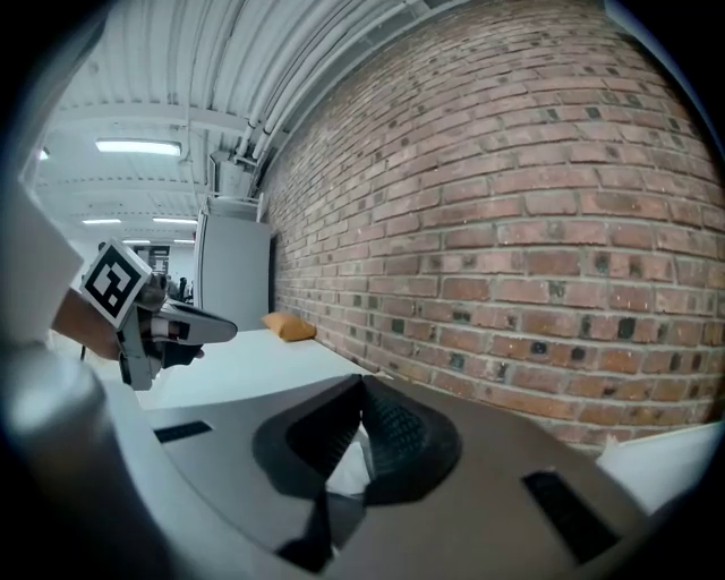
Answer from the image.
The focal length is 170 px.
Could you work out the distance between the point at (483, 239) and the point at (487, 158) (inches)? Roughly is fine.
8
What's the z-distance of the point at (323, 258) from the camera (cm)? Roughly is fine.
77
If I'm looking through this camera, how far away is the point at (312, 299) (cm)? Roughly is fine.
85
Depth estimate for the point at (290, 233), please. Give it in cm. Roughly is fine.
108
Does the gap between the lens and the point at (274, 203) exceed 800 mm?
yes
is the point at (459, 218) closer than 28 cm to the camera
no
